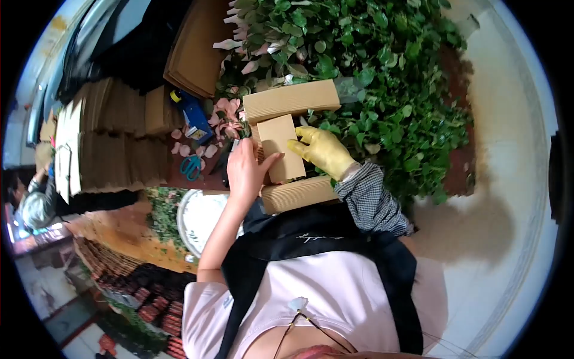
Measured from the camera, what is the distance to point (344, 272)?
0.213 metres

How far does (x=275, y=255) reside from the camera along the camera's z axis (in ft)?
0.884

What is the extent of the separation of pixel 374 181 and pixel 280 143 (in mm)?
210

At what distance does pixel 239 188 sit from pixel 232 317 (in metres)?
0.243

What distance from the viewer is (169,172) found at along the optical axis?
57.9cm

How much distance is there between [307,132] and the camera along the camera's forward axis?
356 mm

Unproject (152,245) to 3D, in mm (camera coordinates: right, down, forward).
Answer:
(-1395, 712, 1488)

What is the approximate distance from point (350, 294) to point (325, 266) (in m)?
0.056

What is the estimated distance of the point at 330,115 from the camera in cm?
40.6

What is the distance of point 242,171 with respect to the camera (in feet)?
1.168

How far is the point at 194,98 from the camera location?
1.735 ft

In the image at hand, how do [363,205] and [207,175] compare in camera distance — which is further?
[207,175]

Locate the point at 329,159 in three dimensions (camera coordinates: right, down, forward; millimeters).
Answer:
(82, -34, 322)

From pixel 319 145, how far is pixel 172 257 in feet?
6.123

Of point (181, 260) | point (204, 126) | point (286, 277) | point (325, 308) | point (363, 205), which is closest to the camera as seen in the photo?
point (325, 308)

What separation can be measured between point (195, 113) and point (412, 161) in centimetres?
70.1

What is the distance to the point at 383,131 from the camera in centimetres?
42.4

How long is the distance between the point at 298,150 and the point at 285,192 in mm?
94

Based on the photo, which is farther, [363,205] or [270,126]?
[270,126]

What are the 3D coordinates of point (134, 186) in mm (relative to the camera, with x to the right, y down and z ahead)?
(-441, 25, 410)

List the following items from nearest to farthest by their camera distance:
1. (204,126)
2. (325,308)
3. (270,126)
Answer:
(325,308)
(270,126)
(204,126)

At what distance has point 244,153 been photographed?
1.166ft
